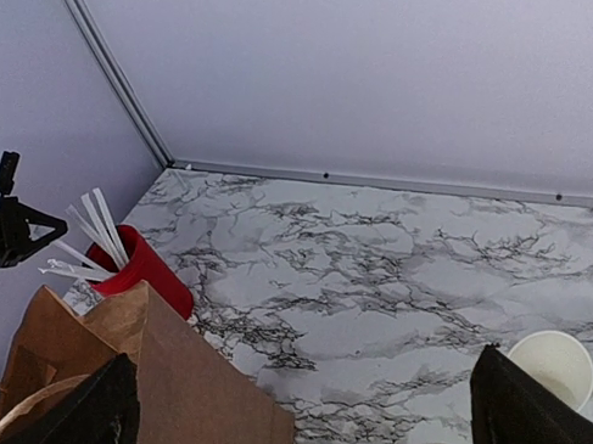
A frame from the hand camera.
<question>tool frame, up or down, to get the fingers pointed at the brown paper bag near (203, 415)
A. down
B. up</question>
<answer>A</answer>
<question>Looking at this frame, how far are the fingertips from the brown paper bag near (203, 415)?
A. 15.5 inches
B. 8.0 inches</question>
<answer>B</answer>
